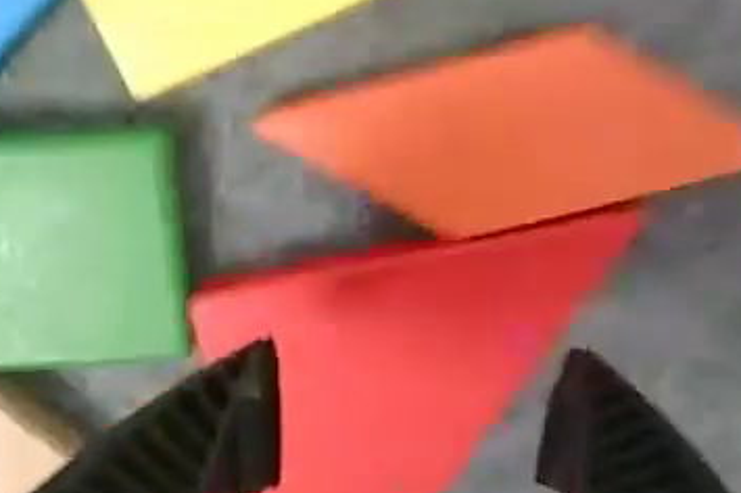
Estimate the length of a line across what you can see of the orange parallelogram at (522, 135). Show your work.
Real span ~ 2.6 cm
Opposite edges: (501, 45), (543, 220)
Span in pixels = sqrt((543 - 501)**2 + (220 - 45)**2) = 180 px
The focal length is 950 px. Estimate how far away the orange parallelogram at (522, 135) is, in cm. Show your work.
Depth = focal length * real span / span in pixels = 950 * 2.6 / 180 = 13.7 cm
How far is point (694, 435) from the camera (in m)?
0.16
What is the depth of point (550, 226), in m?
0.14
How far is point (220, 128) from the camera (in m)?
0.15
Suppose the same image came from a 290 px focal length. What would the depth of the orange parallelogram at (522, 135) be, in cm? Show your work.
Depth = focal length * real span / span in pixels = 290 * 2.6 / 180 = 4.2 cm
